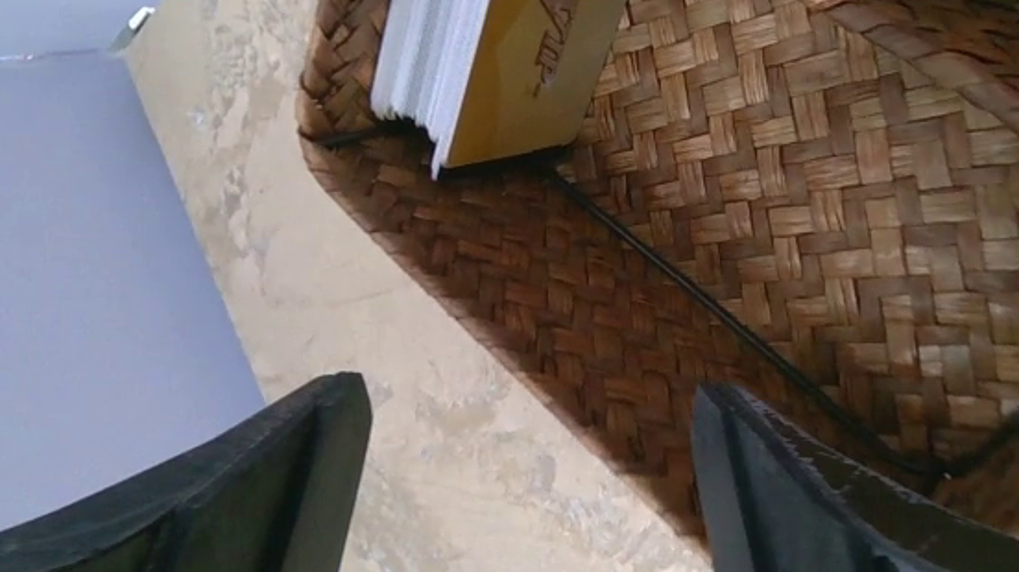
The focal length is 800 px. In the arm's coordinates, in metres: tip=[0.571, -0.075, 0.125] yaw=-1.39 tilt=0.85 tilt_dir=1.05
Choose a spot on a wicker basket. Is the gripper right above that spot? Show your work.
Wicker basket: at (920, 168)
Spot straight below the gripper: (787, 252)
Offset right in the image ~ 0.032 m
Offset up in the image ~ 0.029 m
Image right, in the arm's axes = (cos(yaw), sin(yaw)) = (cos(-1.39), sin(-1.39)) = (0.180, -0.984)
Image up, in the arm's axes = (-sin(yaw), cos(yaw)) = (0.984, 0.180)
Move = offset right * image right + offset up * image up = 0.032 * (0.180, -0.984) + 0.029 * (0.984, 0.180) = (0.034, -0.026) m
New position = tip + move = (0.571, -0.075) + (0.034, -0.026) = (0.605, -0.101) m
Length of the move = sqrt(0.034**2 + (-0.026)**2) = 0.043 m
Lined up (within 0.02 m)? 0.043 >= 0.02, so no
